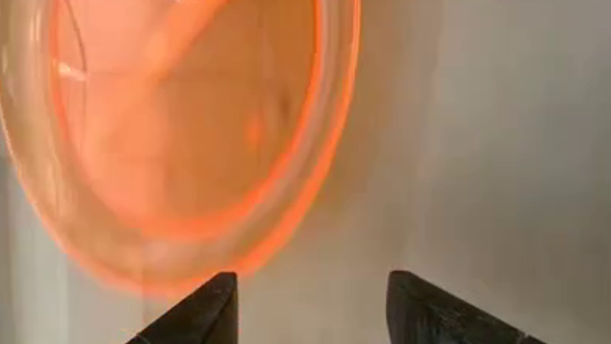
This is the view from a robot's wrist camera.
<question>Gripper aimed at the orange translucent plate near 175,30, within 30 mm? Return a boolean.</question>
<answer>False</answer>
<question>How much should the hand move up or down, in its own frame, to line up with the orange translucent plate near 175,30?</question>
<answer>Move the gripper 0.055 m up.</answer>
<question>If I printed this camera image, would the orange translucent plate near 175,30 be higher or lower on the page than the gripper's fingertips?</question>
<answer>The orange translucent plate near 175,30 is higher in the camera image.</answer>
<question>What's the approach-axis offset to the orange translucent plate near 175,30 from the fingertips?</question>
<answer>0.080 m more.</answer>
